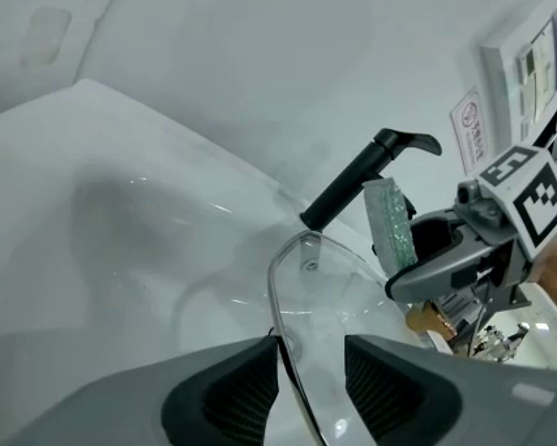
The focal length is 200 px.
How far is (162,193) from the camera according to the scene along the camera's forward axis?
0.165m

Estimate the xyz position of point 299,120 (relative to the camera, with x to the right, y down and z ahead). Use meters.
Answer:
(0.029, -0.162, 0.294)

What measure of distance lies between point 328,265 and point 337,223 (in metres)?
0.135

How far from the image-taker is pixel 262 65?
23.9cm

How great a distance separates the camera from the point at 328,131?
0.312m

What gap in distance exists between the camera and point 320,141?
1.049 ft

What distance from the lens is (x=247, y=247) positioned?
0.233 m

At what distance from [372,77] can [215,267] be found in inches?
14.75

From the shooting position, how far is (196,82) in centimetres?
23.5

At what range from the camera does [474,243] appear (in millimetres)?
117

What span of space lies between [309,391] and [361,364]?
9.75 inches

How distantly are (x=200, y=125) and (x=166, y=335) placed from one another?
271 millimetres

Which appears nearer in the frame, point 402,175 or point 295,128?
point 295,128

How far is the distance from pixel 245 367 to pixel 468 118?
63.5cm

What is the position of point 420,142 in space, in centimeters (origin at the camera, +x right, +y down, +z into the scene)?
(16.5, -10.0, 19.1)

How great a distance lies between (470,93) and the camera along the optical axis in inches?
11.32

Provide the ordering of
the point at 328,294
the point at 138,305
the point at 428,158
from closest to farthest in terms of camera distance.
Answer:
the point at 138,305, the point at 328,294, the point at 428,158

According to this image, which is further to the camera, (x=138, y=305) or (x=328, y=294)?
(x=328, y=294)

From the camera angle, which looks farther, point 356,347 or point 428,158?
point 428,158

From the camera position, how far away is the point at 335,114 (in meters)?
0.297

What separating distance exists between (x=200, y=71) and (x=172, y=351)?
1.098 ft

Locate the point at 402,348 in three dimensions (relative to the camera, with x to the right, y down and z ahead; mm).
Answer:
(49, 51, 60)

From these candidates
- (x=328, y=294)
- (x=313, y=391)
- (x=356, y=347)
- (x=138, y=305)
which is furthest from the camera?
(x=328, y=294)
